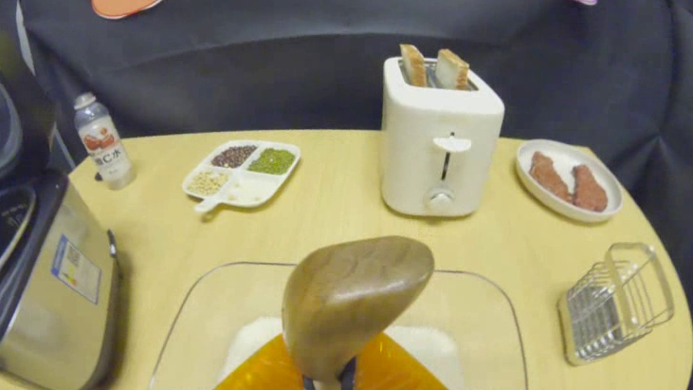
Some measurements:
Prompt: At what distance from the camera does the wooden spoon at (349,300) appear in centimetres? A rough figure will do.
Response: 8

Prompt: camera to the rice dish at (207,302) distance pls
Measure in centimetres. A rough figure will do.
Response: 27

Prompt: From where this photo was taken, how far away is the surface at (248,171) in centimetres? A rough figure will do.
Response: 44

Prompt: What's the depth of the surface at (350,388) in this frame in centimetres? A rough figure will do.
Response: 8

